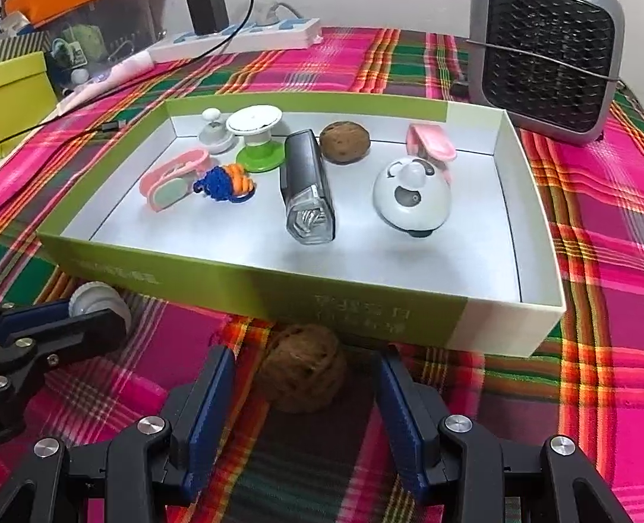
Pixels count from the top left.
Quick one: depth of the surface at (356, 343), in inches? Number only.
5.6
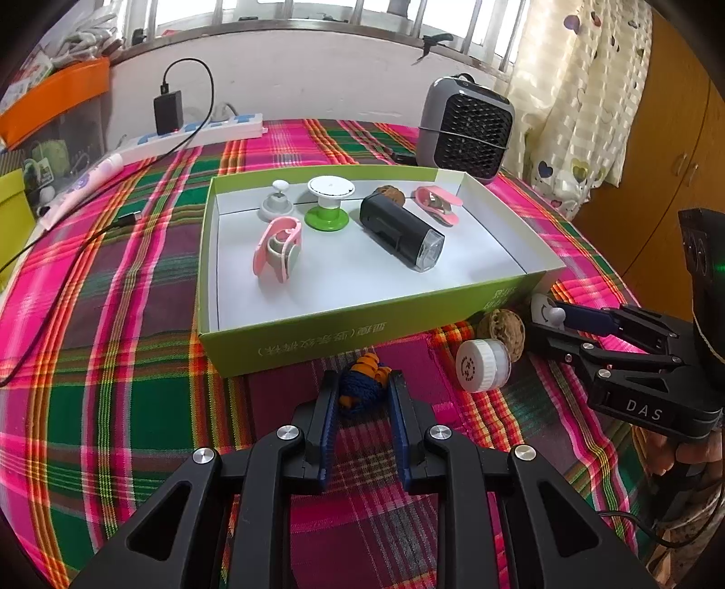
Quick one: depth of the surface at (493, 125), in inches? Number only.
9.8
